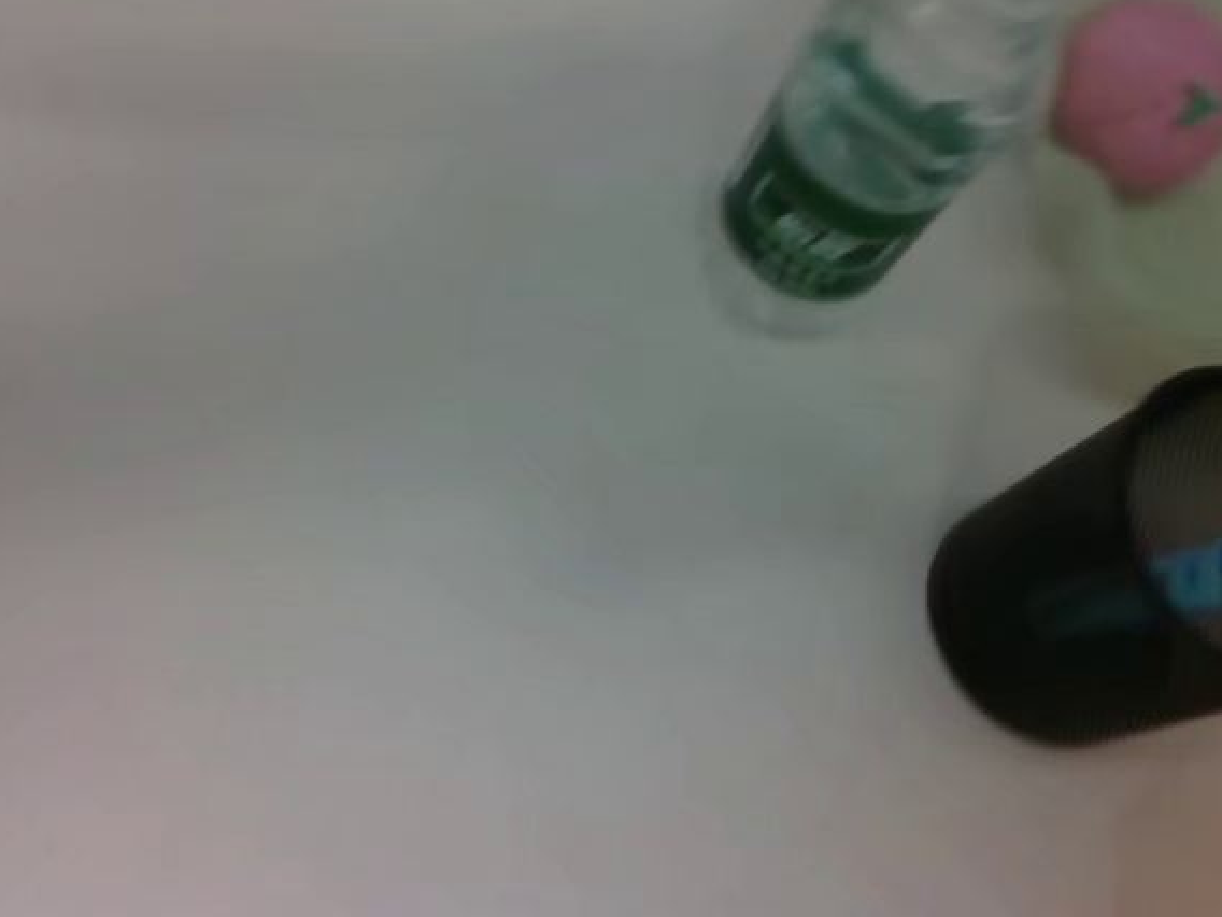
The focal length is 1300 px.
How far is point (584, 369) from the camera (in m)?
0.401
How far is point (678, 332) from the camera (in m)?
0.415
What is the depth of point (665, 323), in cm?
41.6
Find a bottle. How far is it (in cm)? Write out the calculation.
Pixel: (859, 164)
Opposite edges: (815, 22), (1008, 140)
Span in pixels = sqrt((1008 - 815)^2 + (140 - 22)^2) = 226 px
Real span ≈ 6.0 cm
Distance from the camera = focal length * real span / span in pixels = 1300 * 6.0 / 226 = 34.5 cm
